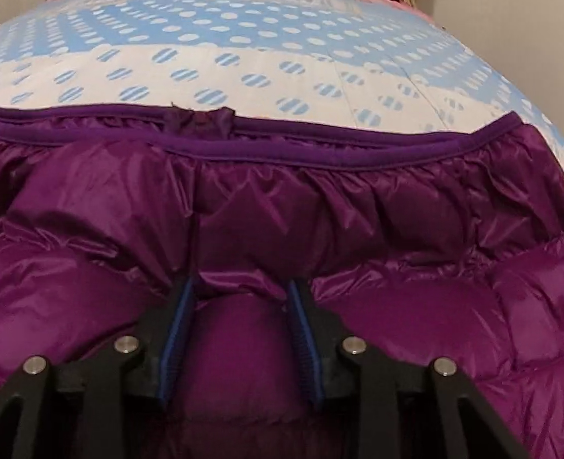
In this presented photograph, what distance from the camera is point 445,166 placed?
5.03 inches

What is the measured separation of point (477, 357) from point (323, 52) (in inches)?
15.28

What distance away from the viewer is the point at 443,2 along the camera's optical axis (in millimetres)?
1211

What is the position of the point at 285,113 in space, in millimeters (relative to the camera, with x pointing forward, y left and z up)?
(247, -4, 95)

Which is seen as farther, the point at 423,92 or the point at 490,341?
the point at 423,92

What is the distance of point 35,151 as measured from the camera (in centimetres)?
11.0

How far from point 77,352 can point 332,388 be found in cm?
7.5

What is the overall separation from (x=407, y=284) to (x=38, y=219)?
16.2 cm

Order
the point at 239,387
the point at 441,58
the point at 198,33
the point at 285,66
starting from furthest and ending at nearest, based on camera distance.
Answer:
the point at 441,58
the point at 198,33
the point at 285,66
the point at 239,387

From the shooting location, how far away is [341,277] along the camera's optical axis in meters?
0.130

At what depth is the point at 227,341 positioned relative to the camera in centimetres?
10.2

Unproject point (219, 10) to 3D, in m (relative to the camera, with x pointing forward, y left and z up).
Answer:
(0.468, 0.103, 0.402)

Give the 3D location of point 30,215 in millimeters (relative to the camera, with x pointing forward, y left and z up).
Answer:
(101, 105, 4)

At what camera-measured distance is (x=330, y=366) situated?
72 mm

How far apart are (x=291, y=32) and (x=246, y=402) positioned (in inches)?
19.00

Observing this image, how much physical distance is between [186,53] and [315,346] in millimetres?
353

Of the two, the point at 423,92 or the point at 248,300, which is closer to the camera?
the point at 248,300

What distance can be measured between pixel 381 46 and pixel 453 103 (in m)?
0.184

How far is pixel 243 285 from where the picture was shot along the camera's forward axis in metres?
0.121

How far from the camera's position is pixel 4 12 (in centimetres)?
98.8

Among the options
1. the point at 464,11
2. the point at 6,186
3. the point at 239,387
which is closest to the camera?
the point at 239,387

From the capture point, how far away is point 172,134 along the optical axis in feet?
0.408

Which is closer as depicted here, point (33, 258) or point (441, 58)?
point (33, 258)
